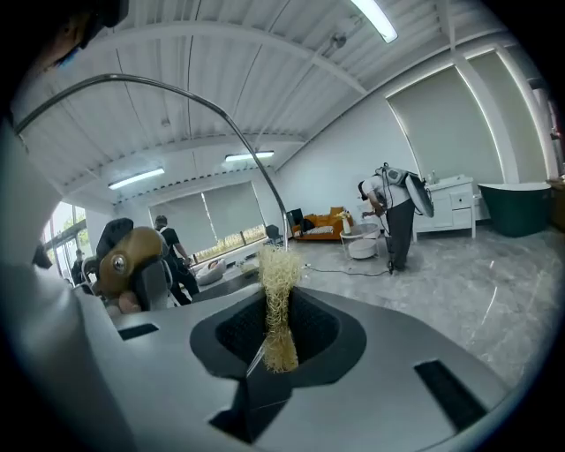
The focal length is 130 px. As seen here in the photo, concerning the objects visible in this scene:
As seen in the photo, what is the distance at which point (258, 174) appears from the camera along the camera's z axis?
4588mm

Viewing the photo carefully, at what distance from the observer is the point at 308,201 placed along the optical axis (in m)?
4.007

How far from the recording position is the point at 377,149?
203.9 centimetres

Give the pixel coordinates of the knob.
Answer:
(124, 253)

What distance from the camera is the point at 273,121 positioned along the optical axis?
7.578ft

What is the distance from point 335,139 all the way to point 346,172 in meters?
0.836

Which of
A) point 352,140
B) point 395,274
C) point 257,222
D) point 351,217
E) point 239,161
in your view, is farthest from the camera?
point 257,222

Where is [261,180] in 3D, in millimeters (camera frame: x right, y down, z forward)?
(-718, -1565, 4655)

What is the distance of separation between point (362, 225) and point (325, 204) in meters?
1.617

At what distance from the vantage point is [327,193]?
3.360m

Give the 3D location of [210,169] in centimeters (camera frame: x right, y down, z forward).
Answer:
(-201.4, -155.7, 337.3)

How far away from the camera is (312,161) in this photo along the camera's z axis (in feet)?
11.205

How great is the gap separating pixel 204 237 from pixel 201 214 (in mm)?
728

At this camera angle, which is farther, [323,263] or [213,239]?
[213,239]

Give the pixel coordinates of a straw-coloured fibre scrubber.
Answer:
(280, 311)

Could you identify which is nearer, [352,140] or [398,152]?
[398,152]

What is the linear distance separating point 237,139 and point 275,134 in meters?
0.942

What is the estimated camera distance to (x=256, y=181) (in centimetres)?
457.1

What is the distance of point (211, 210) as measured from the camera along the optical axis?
396.5 centimetres
